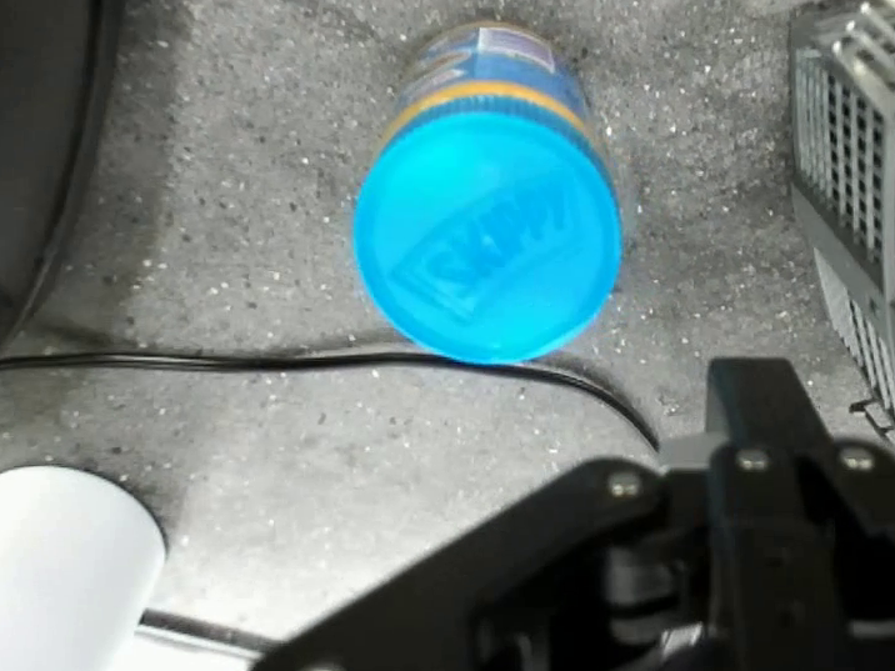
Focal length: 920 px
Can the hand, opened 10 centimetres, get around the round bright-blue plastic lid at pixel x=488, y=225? yes
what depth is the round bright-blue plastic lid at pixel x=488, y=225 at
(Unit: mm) 246 millimetres
